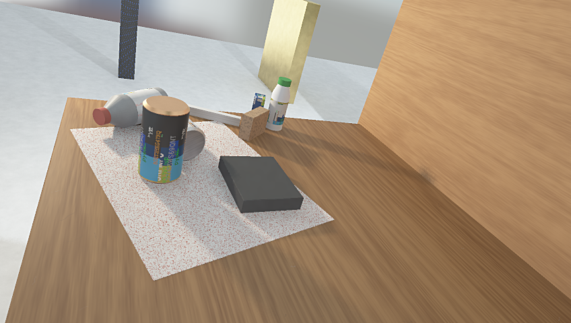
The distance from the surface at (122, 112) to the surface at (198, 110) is 19.0 cm.
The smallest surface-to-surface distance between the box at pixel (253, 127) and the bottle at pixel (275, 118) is 2.7 cm.
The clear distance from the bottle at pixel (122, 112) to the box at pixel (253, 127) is 14.7 cm.
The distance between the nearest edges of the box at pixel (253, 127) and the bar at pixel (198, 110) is 2.8 cm.
